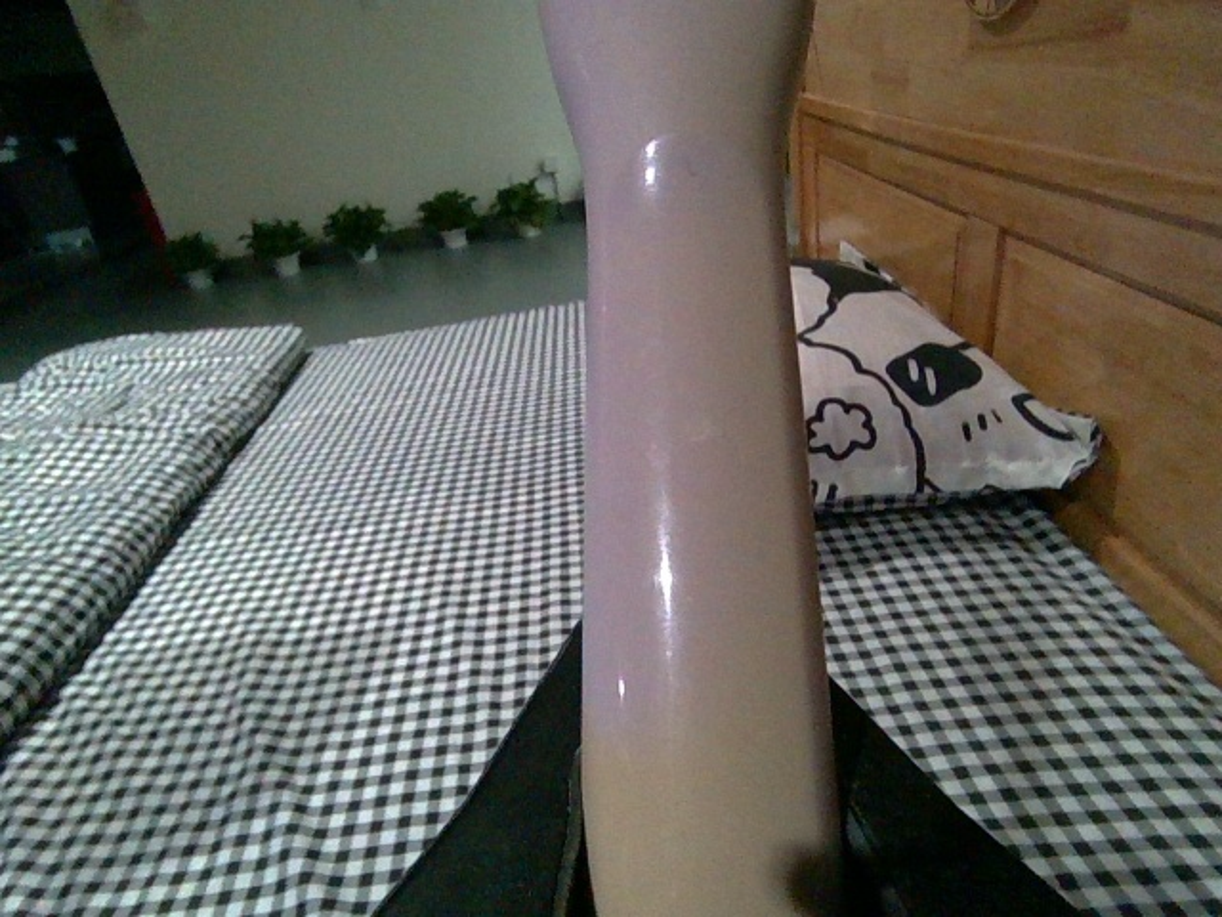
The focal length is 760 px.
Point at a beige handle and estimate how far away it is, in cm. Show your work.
Location: (695, 478)
Opposite edges: (586, 462), (805, 453)
Size in the image = sqrt((805 - 586)^2 + (462 - 453)^2) = 219 px
Real size: about 2.4 cm
Distance from the camera = focal length * real size / size in the image = 760 * 2.4 / 219 = 8.3 cm
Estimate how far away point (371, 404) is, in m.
1.28
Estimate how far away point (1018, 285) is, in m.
0.76
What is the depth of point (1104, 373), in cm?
65.2
